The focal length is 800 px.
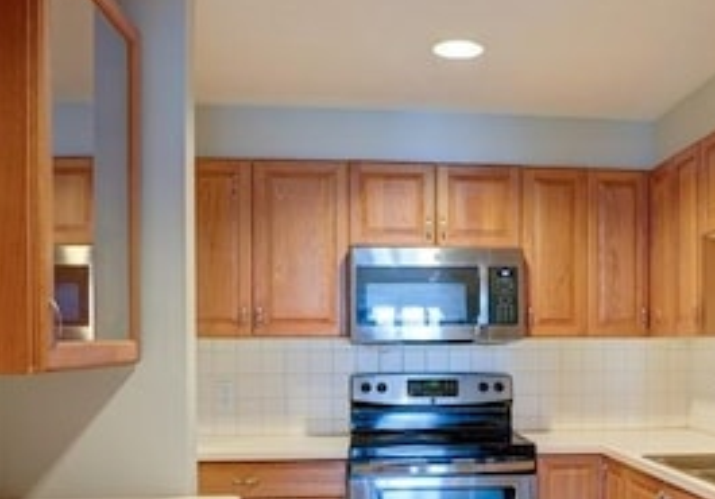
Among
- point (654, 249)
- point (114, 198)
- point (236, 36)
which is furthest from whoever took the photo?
point (654, 249)

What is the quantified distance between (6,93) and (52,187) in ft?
0.63

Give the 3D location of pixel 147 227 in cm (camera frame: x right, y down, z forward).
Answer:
(-55, -4, 238)

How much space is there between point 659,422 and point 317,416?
1651 millimetres

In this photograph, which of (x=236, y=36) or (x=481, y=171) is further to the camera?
(x=481, y=171)

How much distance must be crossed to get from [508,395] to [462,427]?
0.86 ft

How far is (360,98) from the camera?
3629mm

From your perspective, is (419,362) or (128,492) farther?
(419,362)

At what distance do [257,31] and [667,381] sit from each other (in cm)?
239

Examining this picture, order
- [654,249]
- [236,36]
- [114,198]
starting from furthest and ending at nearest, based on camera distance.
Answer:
[654,249], [236,36], [114,198]

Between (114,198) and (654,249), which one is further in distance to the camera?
(654,249)

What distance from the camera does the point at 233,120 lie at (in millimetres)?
3822

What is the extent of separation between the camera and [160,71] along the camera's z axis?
96.2 inches

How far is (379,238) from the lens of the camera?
366 cm

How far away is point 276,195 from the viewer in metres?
3.71

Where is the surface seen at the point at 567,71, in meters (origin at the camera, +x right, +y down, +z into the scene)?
(0.83, -0.68, 3.15)

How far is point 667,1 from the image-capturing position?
2457 millimetres

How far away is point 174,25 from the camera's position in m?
2.45

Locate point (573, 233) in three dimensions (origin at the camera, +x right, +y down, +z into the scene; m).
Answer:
(1.00, -0.07, 3.65)

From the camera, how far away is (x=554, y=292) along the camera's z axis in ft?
11.8

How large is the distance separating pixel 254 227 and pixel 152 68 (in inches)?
51.6

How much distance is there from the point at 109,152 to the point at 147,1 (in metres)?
0.49

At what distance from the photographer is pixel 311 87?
3.51 metres
